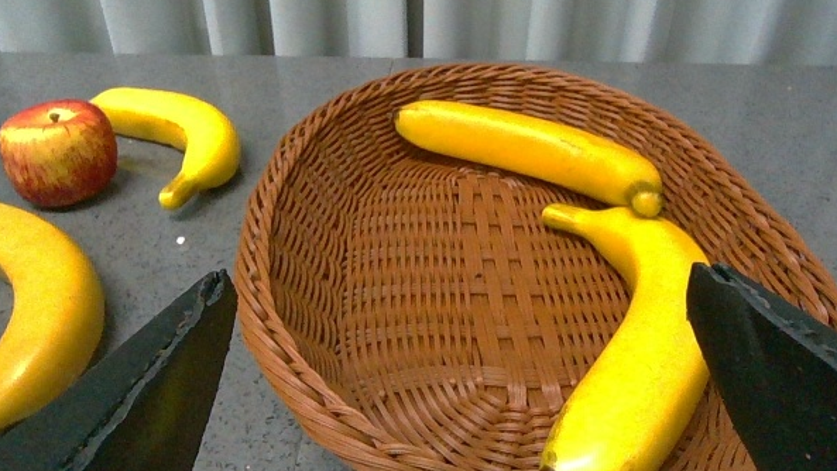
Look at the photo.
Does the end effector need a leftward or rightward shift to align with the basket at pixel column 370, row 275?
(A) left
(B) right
A
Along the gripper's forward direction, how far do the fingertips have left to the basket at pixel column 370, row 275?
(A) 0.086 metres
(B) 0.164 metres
B
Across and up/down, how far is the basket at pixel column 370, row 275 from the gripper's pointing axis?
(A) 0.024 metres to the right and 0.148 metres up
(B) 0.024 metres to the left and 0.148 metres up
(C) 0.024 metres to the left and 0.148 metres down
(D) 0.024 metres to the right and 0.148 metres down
C
